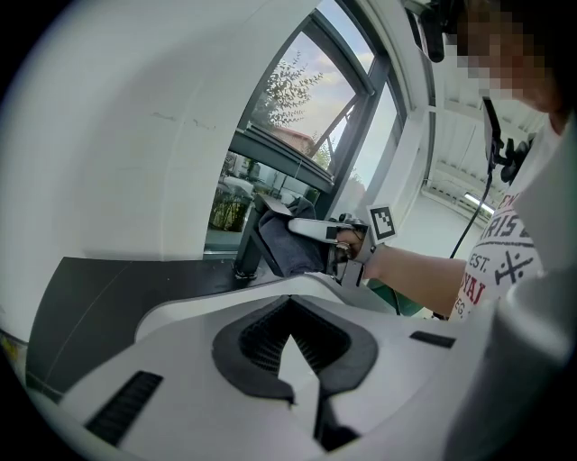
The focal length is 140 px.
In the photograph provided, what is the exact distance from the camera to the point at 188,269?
9.43 inches

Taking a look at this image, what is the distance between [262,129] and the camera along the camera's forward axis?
47.7 centimetres

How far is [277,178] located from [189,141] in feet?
1.985

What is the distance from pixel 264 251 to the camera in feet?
0.731

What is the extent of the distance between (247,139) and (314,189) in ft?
2.157

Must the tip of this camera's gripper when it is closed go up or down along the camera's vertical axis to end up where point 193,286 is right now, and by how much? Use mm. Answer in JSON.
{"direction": "down", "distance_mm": 53}

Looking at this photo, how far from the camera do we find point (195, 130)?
179mm

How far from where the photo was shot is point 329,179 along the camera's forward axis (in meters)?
0.871

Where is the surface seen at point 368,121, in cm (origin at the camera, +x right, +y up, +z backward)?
(56.8, 78.2, -73.5)

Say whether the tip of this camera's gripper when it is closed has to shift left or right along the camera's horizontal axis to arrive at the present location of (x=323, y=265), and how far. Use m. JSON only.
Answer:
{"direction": "right", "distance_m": 0.056}

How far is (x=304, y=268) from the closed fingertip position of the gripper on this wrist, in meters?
0.111

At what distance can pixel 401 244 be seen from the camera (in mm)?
3067

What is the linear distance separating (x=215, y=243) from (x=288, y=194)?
549 mm

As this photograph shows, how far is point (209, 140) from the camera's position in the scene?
20.4 centimetres

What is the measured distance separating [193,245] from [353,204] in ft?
5.221

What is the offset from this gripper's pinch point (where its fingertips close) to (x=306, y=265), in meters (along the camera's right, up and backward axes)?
(0.021, -0.004, -0.109)

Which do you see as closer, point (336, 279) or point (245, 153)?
point (336, 279)

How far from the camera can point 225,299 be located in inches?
9.05

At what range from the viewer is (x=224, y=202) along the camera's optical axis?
27.02 inches

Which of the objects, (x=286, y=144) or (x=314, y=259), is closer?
(x=314, y=259)

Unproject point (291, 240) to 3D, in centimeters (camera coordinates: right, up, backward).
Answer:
(0.5, -1.7, -21.9)

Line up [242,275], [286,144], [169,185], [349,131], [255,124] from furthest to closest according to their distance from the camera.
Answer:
[349,131] > [286,144] > [255,124] > [242,275] > [169,185]

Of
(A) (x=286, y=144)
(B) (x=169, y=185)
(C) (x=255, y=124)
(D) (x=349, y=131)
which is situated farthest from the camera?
(D) (x=349, y=131)

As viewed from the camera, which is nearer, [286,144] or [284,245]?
[284,245]

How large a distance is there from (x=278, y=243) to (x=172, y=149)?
0.817 feet

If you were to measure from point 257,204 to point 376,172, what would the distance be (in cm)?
174.5

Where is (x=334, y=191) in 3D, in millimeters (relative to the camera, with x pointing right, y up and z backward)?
(325, 279, -930)
